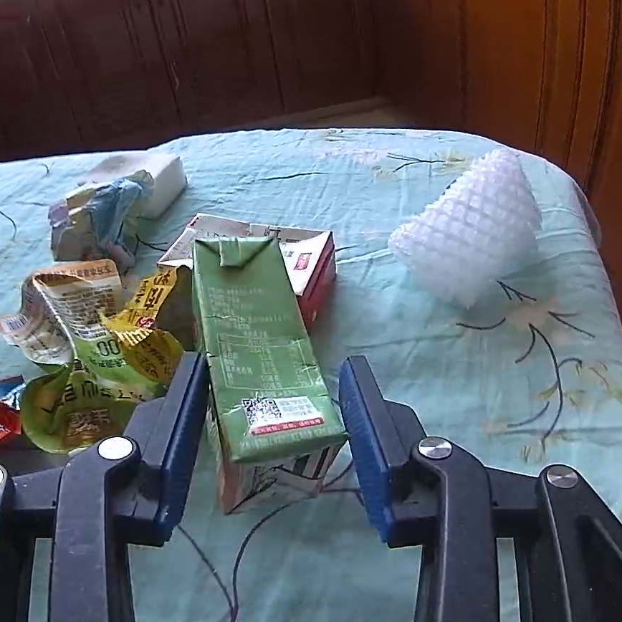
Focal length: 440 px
### The green carton near (261, 355) stays where it is. Does the cloth near (441, 383) need to be moved left or right to reach it?
Left

### For the green carton near (261, 355) to reach the cloth near (441, 383), which depth direction relative to the camera is needed: farther or closer?
Farther

### From this view, does the green carton near (261, 355) appear wider than 1cm? (Y/N)
Y

